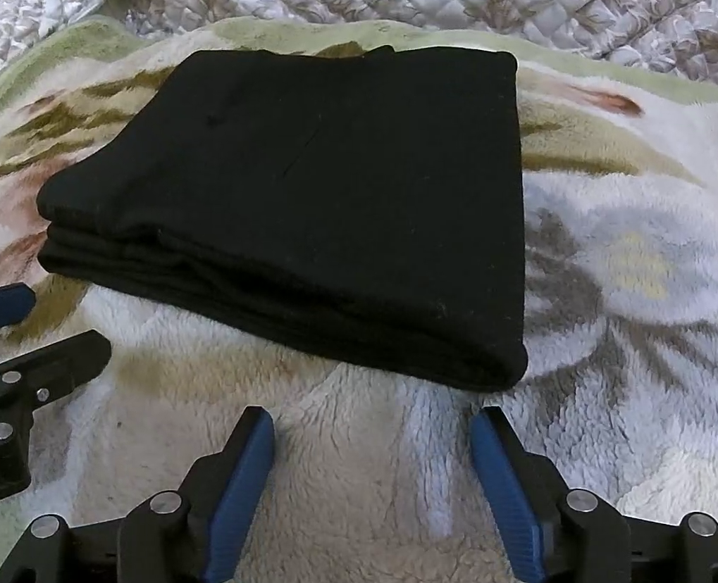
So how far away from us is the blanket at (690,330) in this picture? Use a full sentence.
In this image, the depth of the blanket at (690,330) is roughly 5.0 inches.
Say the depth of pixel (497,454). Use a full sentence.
Pixel (497,454) lies at roughly 3.6 inches from the camera.
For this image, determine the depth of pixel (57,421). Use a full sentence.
The distance from the camera to pixel (57,421) is 4.9 inches.
